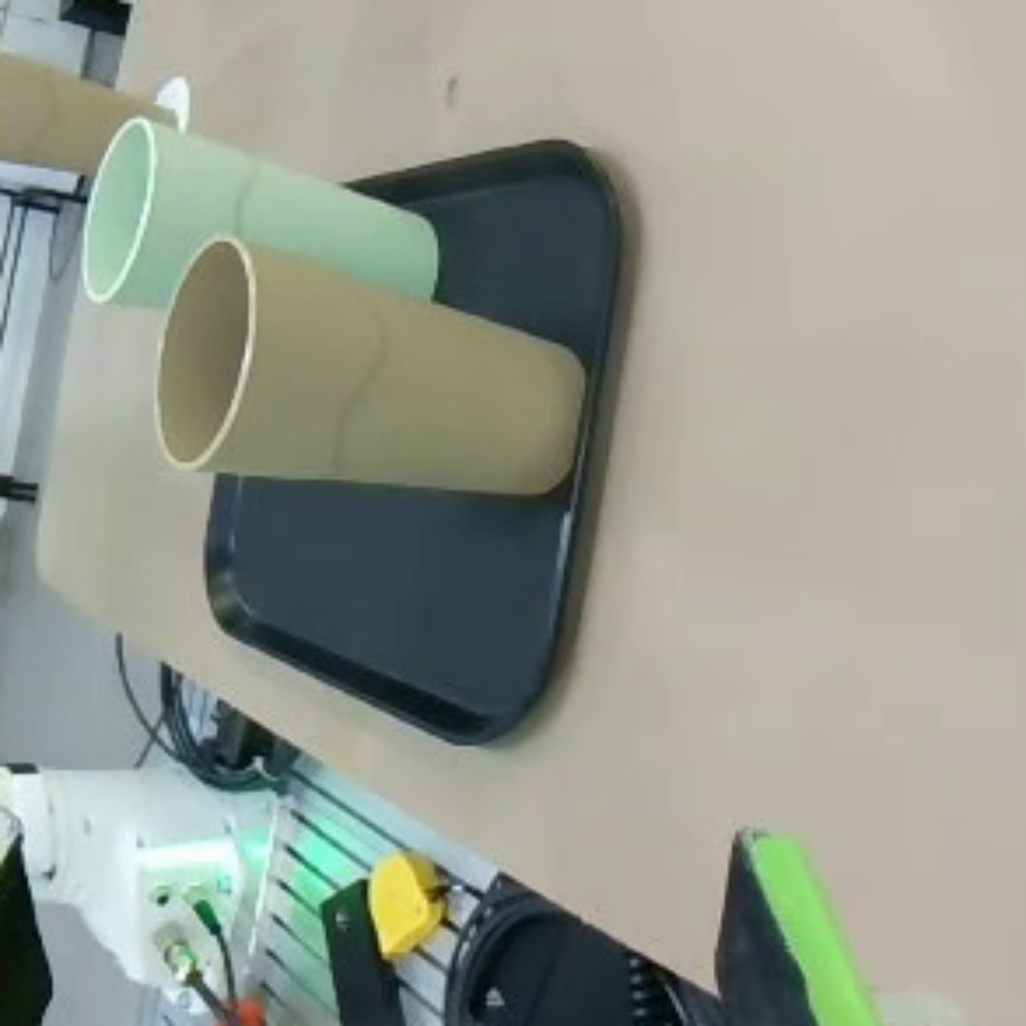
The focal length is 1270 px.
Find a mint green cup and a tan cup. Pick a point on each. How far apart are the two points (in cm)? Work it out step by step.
Mint green cup: at (176, 194), depth ≈ 52.7 cm
Tan cup: at (299, 369), depth ≈ 42.5 cm
Difference in the image plane ≈ 10.6 cm
Depth difference = 52.7 − 42.5 = 10.2 cm
Straight-line distance = √(difference in the image plane² + depth difference²) = √(10.6² + 10.2²) = 14.7 cm
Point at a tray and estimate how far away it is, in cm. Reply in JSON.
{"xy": [407, 597], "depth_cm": 60.5}
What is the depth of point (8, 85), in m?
0.873
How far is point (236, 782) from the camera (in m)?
0.992
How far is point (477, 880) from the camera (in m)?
0.766
